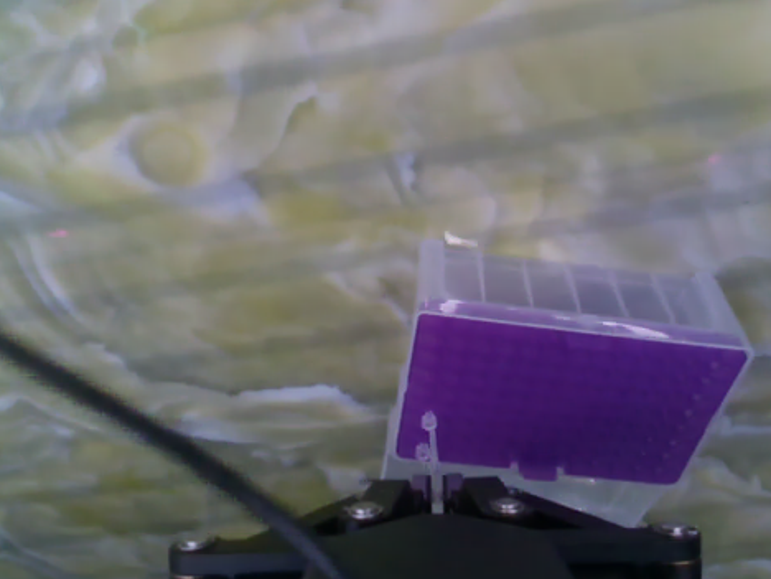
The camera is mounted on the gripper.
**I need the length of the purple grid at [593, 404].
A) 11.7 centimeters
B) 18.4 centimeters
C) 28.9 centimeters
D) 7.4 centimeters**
A) 11.7 centimeters

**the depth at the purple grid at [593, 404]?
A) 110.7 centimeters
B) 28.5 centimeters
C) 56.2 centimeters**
B) 28.5 centimeters

